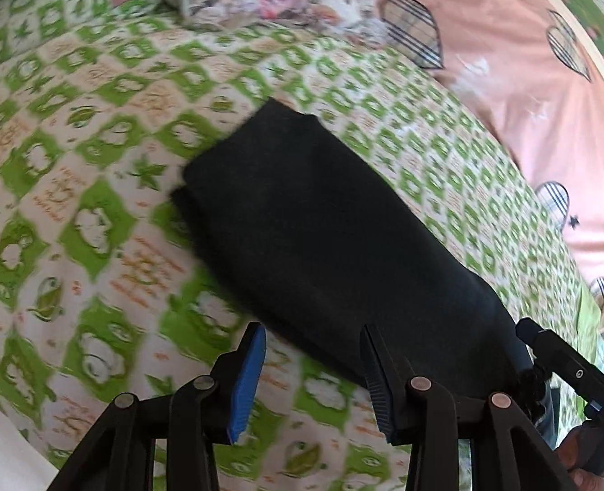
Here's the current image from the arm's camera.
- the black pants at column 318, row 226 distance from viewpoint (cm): 16
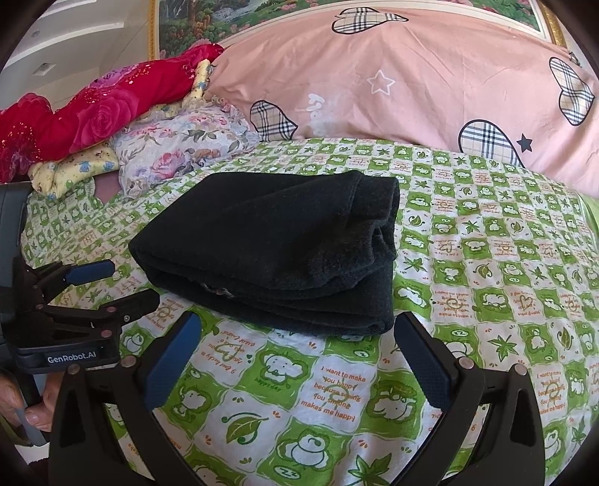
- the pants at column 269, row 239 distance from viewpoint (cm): 17
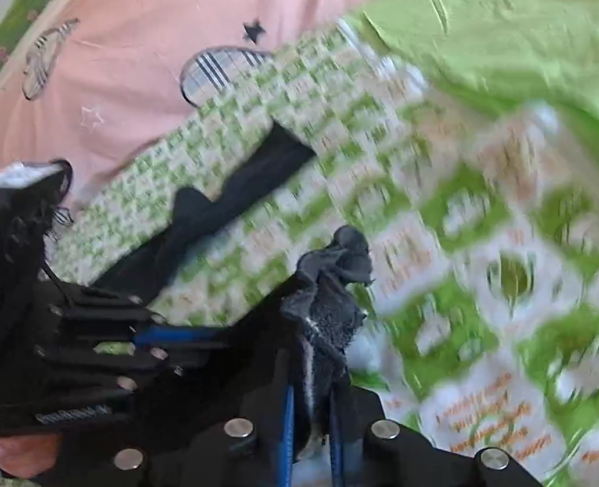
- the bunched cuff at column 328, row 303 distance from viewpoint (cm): 12
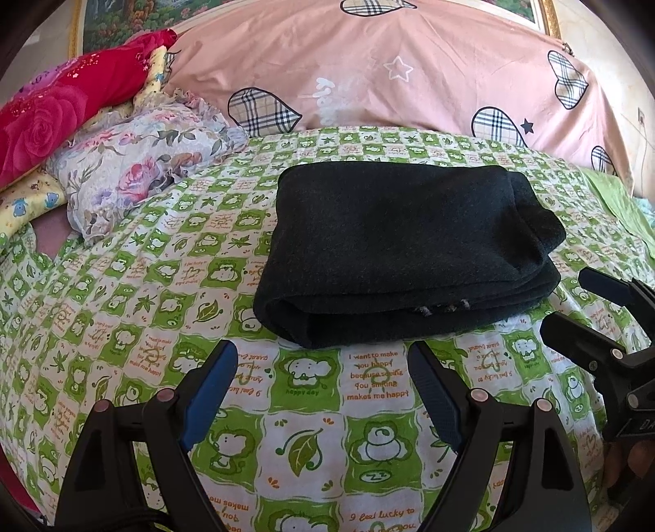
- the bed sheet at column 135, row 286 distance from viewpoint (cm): 21
